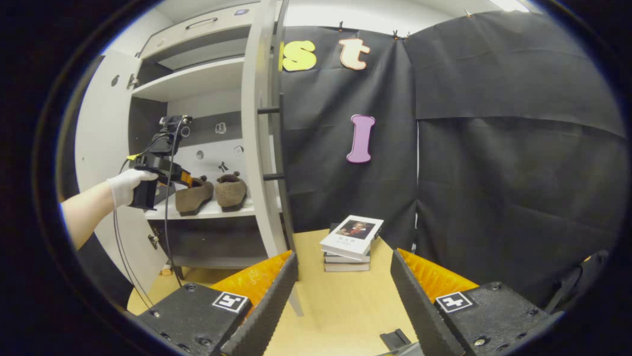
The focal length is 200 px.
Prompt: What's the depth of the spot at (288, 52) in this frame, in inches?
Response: 36.0 in

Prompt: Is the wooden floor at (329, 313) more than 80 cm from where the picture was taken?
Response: No

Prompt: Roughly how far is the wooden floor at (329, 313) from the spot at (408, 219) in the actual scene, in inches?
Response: 39.0 in

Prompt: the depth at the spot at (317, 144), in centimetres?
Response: 105.0 cm

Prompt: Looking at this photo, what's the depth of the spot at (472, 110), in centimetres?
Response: 63.2 cm

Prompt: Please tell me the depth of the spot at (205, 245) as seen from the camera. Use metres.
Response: 0.596 m

